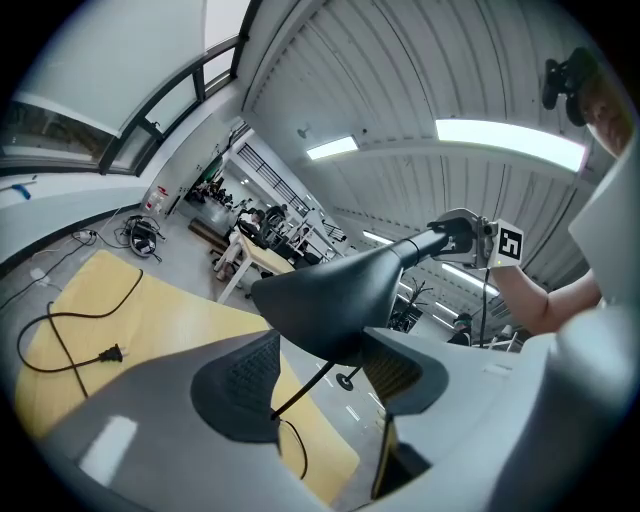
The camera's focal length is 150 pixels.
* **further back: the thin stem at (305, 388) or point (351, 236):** point (351, 236)
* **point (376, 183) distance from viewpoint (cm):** 256
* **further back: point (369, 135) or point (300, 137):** point (300, 137)
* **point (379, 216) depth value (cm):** 349
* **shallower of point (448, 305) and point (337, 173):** point (337, 173)
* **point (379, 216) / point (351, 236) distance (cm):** 141
